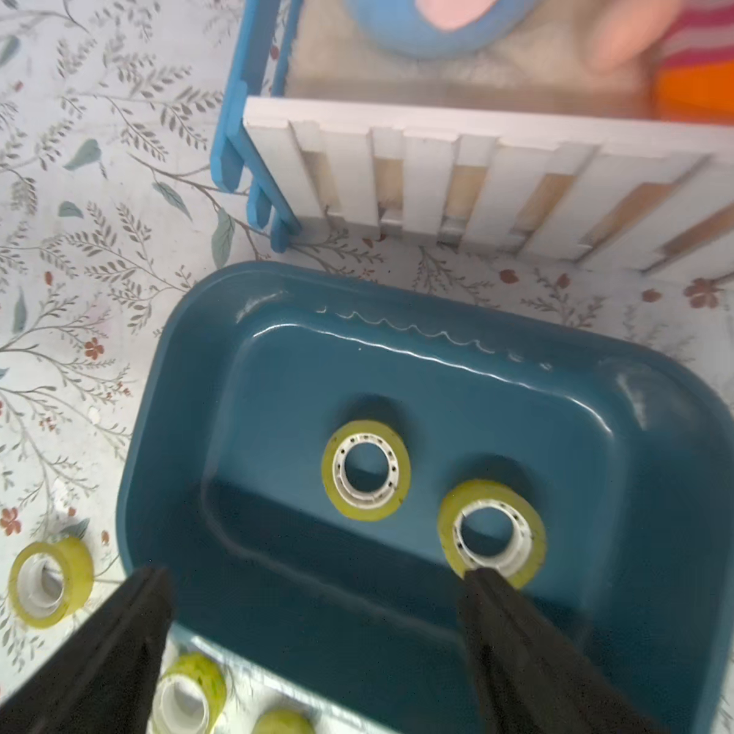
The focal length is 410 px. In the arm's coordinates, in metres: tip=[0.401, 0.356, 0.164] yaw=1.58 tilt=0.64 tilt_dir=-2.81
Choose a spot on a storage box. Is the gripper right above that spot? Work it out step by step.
Storage box: at (621, 507)
Going straight down, the gripper lands at: (370, 496)
Gap right in the picture ≈ 0.123 m
Gap up in the picture ≈ -0.002 m
Picture right, in the arm's axes = (cos(yaw), sin(yaw)) = (cos(1.58), sin(1.58)) = (-0.009, 1.000)
Picture up, in the arm's axes = (-sin(yaw), cos(yaw)) = (-1.000, -0.009)
Move = gap right × picture right + gap up × picture up = 0.123 × (-0.009, 1.000) + (-0.002) × (-1.000, -0.009) = (0.001, 0.123) m
Target = tip + move = (0.401, 0.356) + (0.001, 0.123) = (0.402, 0.479) m
Length of the move = √(0.001² + 0.123²) = 0.123 m
Lined up (within 0.02 m)? 0.123 ≥ 0.02, so no
